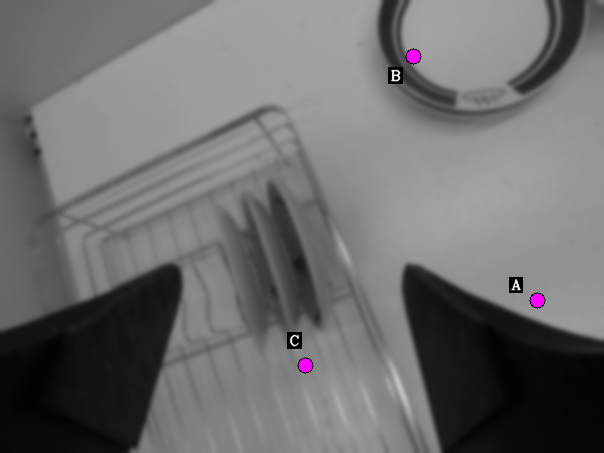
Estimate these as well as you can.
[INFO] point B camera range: 39.9 cm.
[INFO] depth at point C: 40.6 cm.
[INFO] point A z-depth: 36.4 cm.
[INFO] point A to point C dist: 24.8 cm.
